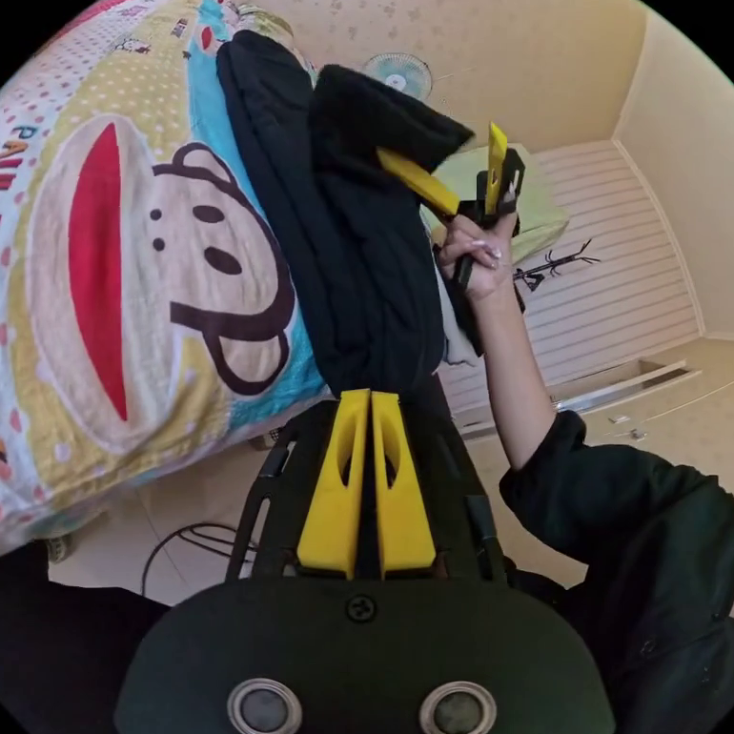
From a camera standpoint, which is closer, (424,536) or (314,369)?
(424,536)

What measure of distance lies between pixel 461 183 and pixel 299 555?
7.491 feet

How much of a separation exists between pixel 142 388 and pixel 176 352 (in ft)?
0.091

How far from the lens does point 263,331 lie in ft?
0.606

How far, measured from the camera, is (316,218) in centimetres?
20.9

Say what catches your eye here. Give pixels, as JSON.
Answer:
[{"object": "black long pants", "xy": [360, 247]}, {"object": "cartoon-print bedspread", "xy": [103, 295]}]

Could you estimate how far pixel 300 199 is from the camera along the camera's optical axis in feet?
0.680

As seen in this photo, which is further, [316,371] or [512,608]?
[316,371]

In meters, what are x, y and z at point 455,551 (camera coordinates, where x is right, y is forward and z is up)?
(0.023, 0.056, -0.047)

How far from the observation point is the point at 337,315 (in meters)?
0.223

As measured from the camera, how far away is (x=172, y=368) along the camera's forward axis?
0.126 meters

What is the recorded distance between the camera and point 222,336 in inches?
6.12

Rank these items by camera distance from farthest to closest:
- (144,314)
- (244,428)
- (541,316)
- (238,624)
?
(541,316) > (244,428) > (144,314) > (238,624)

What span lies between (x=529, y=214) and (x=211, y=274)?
7.020 ft

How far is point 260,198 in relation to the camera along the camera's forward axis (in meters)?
0.217

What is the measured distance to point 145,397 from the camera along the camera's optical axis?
112 mm

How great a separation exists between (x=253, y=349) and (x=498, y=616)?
188mm

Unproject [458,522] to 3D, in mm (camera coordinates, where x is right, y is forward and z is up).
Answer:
(25, 64, -43)
